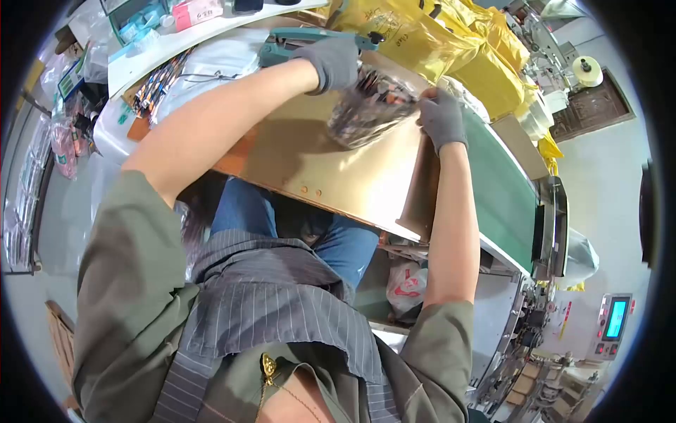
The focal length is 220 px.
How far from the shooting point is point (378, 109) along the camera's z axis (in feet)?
1.016

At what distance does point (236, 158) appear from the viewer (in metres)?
0.451

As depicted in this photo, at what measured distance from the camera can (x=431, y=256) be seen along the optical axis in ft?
0.932

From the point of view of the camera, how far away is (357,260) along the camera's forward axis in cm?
54.1

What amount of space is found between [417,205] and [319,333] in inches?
18.94

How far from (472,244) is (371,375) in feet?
0.673

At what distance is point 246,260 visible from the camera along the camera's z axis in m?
0.402

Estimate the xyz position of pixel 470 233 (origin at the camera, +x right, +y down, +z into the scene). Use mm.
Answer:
(188, 26, 238)

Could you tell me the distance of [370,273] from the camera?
118.4cm

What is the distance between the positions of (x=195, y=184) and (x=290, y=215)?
0.485m

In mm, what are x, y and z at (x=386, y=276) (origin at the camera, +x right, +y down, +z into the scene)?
(322, 341, 1117)

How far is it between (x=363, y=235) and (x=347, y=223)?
5.1 cm

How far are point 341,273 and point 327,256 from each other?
55 millimetres

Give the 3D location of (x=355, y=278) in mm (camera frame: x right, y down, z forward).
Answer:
(70, 166, 529)

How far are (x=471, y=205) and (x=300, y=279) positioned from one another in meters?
0.310

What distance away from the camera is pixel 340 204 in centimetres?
65.4

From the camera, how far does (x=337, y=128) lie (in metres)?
0.446

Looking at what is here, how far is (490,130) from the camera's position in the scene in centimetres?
56.9
